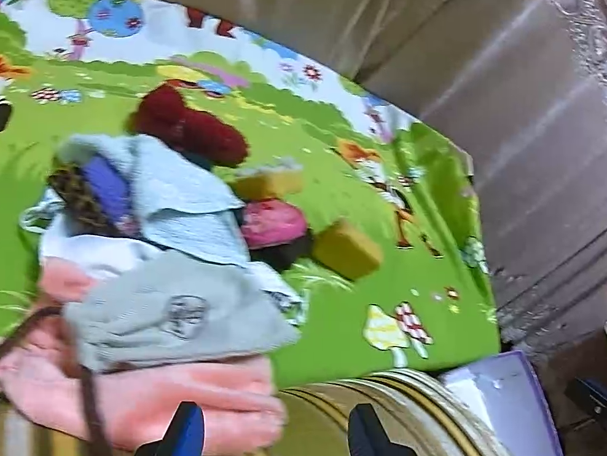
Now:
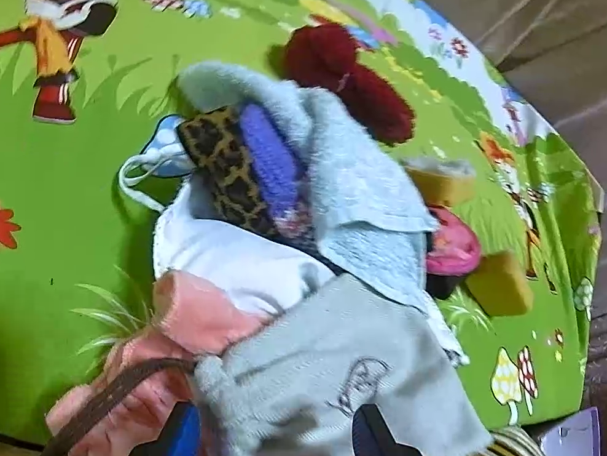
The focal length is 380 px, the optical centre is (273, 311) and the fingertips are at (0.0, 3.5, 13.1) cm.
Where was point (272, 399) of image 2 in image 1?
[110, 321]
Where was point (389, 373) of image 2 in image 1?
[213, 308]
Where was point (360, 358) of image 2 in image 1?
[178, 295]
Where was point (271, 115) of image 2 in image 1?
[107, 159]
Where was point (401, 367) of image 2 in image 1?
[226, 305]
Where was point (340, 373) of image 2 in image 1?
[160, 304]
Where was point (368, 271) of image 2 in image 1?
[187, 245]
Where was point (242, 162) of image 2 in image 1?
[86, 191]
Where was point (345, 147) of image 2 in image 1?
[154, 166]
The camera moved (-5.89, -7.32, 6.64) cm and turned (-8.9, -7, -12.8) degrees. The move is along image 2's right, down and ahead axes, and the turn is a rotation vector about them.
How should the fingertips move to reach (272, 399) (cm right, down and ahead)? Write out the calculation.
Same point in image 1: (110, 321)
Lens distortion: small
With the camera's turn undone = (110, 321) rotated by (8.9, 7, 12.8) degrees = (168, 233)
Parallax in y = 233 − 399 = -166 px
Pixels from centre = 233 − 311 = -78 px
Depth = (focal length × move down − pixels from centre × move ahead) ÷ parallax = (380 × (-7.32) − (-78) × 6.64) ÷ (-166) = (-2781.6 − (-517.92)) ÷ (-166) = -2263.68 ÷ (-166) = 13.6 cm
Right of the camera = (x − centre x) × depth ÷ focal length = (272 − 273) × 13.6 ÷ 380 = 0.0 cm
Down from the camera = (y − centre y) × depth ÷ focal length = (399 − 311) × 13.6 ÷ 380 = 3.1 cm
From the fingertips = (right, down, depth) − fingertips = (0.0, 3.1, 13.6) − (0.0, 3.5, 13.1) = (0.0, -0.4, 0.5) cm
Between the fingers? maybe
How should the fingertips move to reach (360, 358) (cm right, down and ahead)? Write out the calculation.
Same point in image 1: (178, 295)
Lens distortion: small
With the camera's turn undone = (178, 295) rotated by (8.9, 7, 12.8) degrees = (237, 221)
Parallax in y = 221 − 358 = -137 px
Pixels from centre = 221 − 311 = -90 px
Depth = (focal length × move down − pixels from centre × move ahead) ÷ parallax = (380 × (-7.32) − (-90) × 6.64) ÷ (-137) = (-2781.6 − (-597.6)) ÷ (-137) = -2184 ÷ (-137) = 15.9 cm
Right of the camera = (x − centre x) × depth ÷ focal length = (360 − 273) × 15.9 ÷ 380 = 3.6 cm
Down from the camera = (y − centre y) × depth ÷ focal length = (358 − 311) × 15.9 ÷ 380 = 2.0 cm
From the fingertips = (right, down, depth) − fingertips = (3.6, 2.0, 15.9) − (0.0, 3.5, 13.1) = (3.6, -1.5, 2.8) cm
Between the fingers? no
